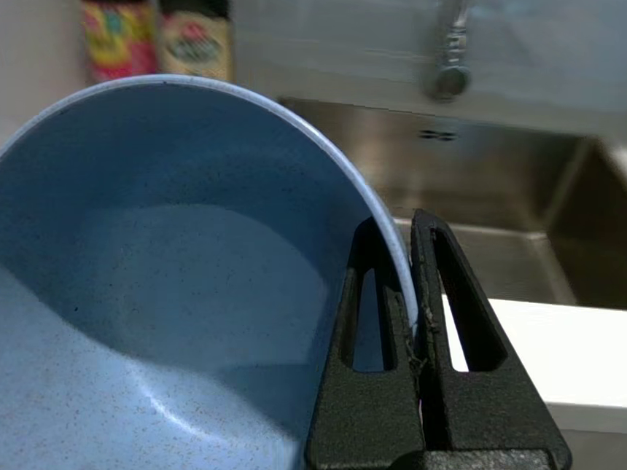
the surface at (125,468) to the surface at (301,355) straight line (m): 0.068
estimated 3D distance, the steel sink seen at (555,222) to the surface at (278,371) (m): 0.718
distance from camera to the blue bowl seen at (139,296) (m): 0.185
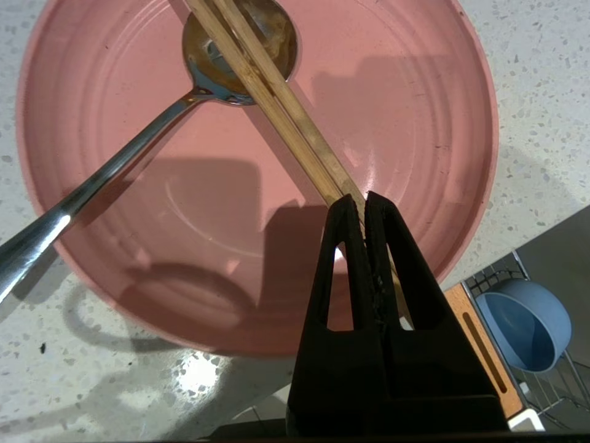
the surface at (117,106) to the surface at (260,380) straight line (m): 0.154
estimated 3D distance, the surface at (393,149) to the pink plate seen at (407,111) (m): 0.023
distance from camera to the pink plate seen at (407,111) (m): 0.211
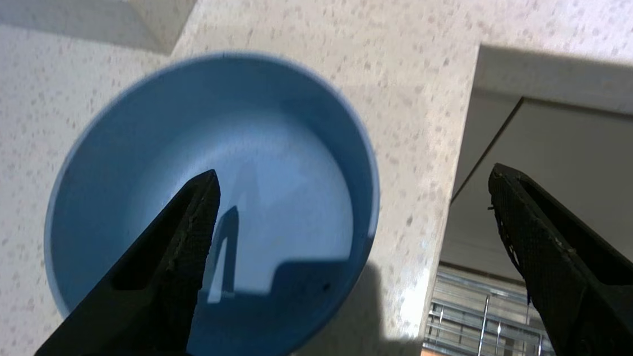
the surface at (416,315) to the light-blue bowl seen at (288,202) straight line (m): 0.083
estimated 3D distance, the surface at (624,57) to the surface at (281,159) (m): 0.203
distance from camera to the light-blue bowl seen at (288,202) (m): 0.189
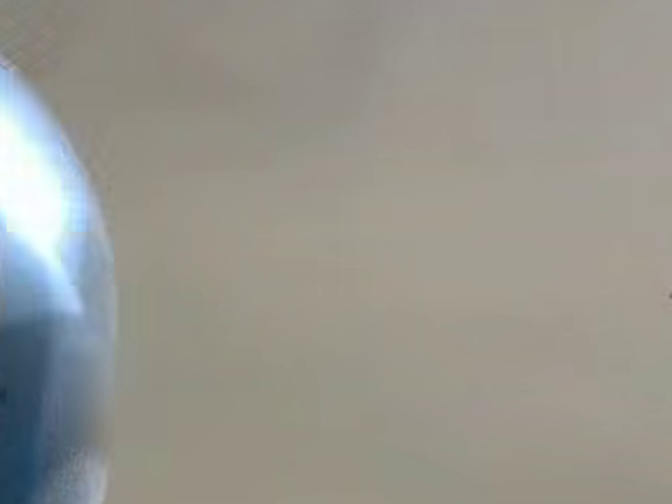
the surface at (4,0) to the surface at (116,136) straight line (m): 0.046
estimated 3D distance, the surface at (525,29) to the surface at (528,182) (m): 0.040
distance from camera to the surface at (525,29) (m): 0.255
